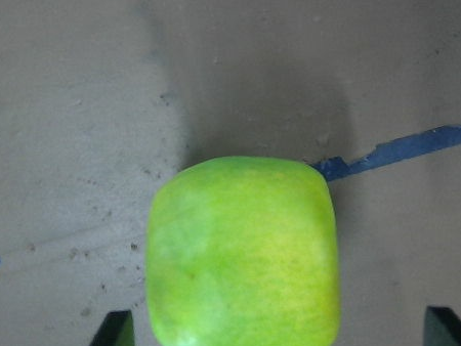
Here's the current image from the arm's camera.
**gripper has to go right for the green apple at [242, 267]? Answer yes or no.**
no

